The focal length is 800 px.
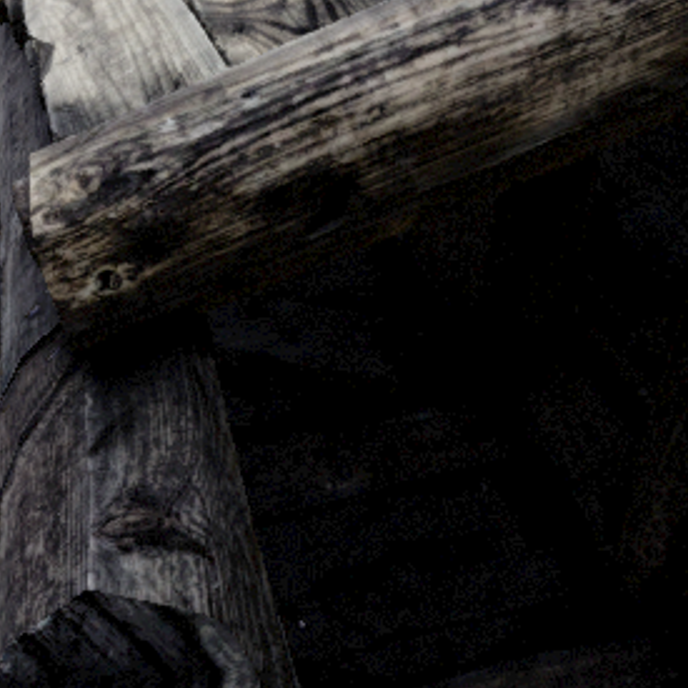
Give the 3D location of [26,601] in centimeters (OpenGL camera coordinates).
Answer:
(-51, -41, -121)

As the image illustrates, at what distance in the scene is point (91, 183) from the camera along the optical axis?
133cm

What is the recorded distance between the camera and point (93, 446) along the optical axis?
4.46ft

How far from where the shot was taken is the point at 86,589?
1151 millimetres

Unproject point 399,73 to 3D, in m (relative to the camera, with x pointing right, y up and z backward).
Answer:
(0.08, 0.46, -1.40)

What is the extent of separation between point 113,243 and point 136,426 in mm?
332

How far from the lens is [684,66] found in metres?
1.53

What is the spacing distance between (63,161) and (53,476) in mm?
570

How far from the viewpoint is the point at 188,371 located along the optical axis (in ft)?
5.10

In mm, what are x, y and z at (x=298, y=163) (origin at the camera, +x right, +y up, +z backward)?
(-86, 312, -1388)

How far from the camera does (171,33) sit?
73.1 inches

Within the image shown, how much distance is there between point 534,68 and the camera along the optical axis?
1.44 metres

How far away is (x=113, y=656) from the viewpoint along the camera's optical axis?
3.79ft

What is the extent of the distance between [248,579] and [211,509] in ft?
0.41

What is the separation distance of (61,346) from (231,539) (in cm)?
59

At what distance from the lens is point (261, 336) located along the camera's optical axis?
4.74m
